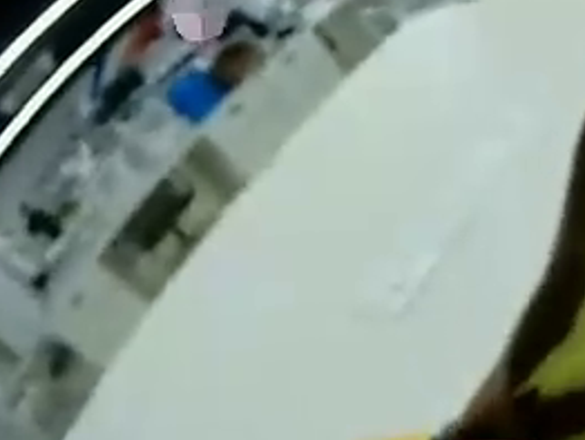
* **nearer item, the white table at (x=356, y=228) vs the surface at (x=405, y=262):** surface at (x=405, y=262)
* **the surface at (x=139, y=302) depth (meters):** 2.19
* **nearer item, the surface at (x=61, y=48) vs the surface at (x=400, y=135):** surface at (x=400, y=135)
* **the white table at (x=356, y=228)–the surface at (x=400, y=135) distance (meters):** 0.18
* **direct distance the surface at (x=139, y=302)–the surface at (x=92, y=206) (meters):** 0.50
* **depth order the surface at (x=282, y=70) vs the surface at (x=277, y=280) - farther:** surface at (x=282, y=70)
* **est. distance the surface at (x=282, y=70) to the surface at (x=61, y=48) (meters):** 4.38
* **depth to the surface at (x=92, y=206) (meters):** 2.13
